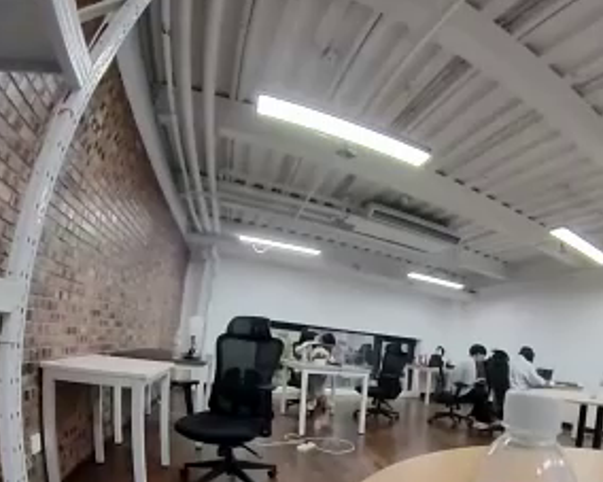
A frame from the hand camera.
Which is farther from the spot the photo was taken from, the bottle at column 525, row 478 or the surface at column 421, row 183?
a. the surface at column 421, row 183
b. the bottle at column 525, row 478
a. the surface at column 421, row 183
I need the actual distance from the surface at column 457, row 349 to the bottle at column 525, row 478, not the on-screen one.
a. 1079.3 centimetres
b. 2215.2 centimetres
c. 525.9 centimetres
c. 525.9 centimetres
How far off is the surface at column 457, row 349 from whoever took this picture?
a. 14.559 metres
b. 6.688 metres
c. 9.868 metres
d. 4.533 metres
d. 4.533 metres
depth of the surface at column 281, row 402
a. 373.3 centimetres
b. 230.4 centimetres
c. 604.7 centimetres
a. 373.3 centimetres
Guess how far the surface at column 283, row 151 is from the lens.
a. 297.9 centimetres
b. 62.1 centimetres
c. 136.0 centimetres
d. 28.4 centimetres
a. 297.9 centimetres
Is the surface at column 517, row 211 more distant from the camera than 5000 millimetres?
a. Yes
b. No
b. No
